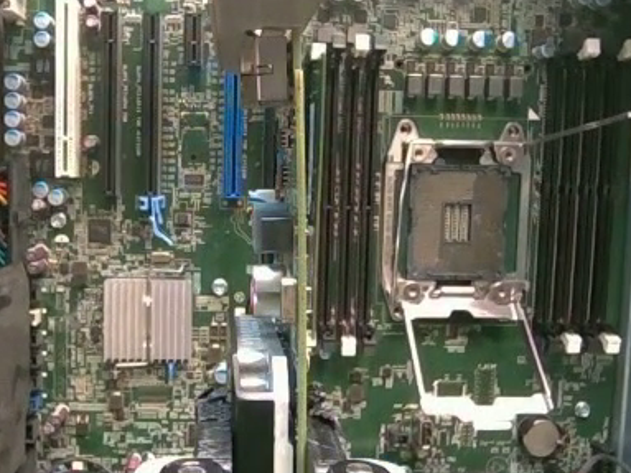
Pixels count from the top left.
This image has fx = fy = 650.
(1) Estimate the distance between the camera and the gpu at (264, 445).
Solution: About 5.0 inches.
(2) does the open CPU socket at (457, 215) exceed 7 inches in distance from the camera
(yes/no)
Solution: Yes.
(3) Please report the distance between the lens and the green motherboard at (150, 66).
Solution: Its depth is about 12.4 inches.
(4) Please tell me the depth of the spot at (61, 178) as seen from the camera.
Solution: Estimated at 12.2 inches.
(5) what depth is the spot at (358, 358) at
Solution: It's 13.6 inches away.
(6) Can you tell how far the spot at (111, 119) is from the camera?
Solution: About 12.3 inches from the camera.
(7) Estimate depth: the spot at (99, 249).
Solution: I'd estimate 12.6 inches.
